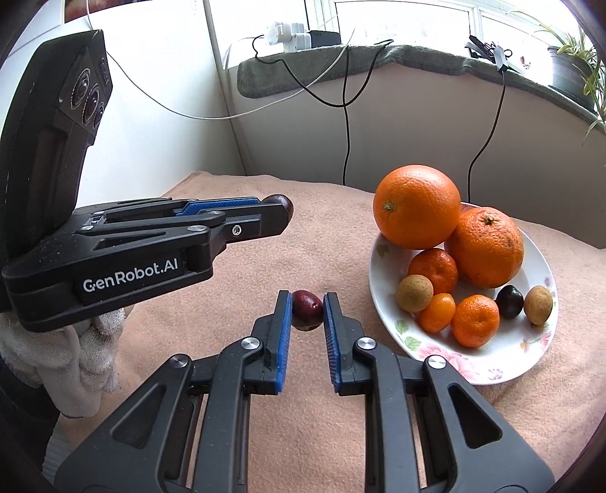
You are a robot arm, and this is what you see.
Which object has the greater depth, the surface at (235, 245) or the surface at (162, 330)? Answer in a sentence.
Checking the surface at (235, 245) against the surface at (162, 330), the farther from the camera turns out to be the surface at (235, 245).
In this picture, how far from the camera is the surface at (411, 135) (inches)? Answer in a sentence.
The picture puts the surface at (411, 135) at a depth of 12.9in.
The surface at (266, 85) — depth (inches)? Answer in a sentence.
From the look of it, the surface at (266, 85) is 14.6in from the camera.
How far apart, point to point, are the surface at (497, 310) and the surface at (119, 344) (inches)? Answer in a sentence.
Taking depth into account, the surface at (497, 310) and the surface at (119, 344) are 12.8in apart.
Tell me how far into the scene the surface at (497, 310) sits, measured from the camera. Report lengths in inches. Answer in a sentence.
Along the camera's viewing axis, the surface at (497, 310) is 4.4in out.
